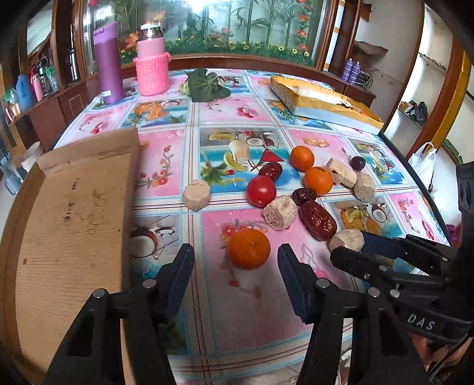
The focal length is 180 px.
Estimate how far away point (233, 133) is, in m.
0.26
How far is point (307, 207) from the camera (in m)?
0.17
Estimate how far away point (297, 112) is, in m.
0.32
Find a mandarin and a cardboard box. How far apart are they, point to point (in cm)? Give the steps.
Mandarin: pixel (249, 246), depth ≈ 12.9 cm
Cardboard box: pixel (296, 94), depth ≈ 29.4 cm
Offset in the image plane ≈ 25.9 cm
Depth offset = 29.4 - 12.9 = 16.5 cm
Total distance = sqrt(offset in the image plane^2 + depth offset^2) = sqrt(25.9^2 + 16.5^2) = 30.7 cm
